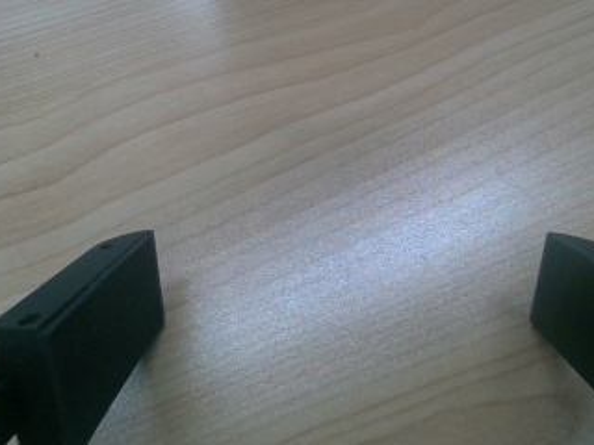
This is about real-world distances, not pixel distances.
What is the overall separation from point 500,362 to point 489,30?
11.8cm

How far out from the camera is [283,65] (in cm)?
13.9

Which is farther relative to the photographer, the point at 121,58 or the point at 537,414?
the point at 121,58

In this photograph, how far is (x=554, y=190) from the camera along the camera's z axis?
11.3cm

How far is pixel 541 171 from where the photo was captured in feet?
0.381

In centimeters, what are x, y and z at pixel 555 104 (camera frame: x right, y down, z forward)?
(8.5, -3.8, 12.7)

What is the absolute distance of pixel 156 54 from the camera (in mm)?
143

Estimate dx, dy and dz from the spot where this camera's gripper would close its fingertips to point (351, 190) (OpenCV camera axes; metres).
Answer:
(0.002, -0.017, 0.002)

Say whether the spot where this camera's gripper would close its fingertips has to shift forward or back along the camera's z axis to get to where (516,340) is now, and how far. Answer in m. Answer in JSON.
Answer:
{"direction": "back", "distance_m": 0.018}

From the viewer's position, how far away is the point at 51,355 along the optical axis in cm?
5.6

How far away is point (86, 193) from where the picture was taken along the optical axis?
11.7 cm

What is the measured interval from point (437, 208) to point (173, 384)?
82 millimetres

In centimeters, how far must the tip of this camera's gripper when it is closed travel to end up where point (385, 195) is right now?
1.9

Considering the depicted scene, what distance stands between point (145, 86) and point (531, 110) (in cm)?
12.7

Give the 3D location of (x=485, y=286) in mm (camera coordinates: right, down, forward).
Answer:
(48, 16, 102)

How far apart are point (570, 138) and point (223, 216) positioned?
0.356 feet

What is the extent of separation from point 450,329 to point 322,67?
9.4 centimetres

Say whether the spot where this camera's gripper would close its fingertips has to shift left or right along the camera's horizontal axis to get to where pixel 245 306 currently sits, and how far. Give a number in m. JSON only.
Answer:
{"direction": "left", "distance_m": 0.026}

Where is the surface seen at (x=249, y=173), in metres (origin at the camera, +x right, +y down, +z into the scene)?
(-0.014, -0.014, 0.119)

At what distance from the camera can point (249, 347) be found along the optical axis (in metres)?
0.097

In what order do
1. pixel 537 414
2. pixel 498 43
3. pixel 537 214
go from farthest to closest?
pixel 498 43
pixel 537 214
pixel 537 414

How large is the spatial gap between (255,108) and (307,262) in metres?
0.056

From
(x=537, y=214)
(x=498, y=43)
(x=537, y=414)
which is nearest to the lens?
(x=537, y=414)

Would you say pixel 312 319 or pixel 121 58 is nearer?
pixel 312 319

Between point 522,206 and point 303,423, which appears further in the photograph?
point 522,206

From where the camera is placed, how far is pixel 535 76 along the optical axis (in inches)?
5.25

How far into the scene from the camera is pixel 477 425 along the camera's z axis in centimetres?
8.8
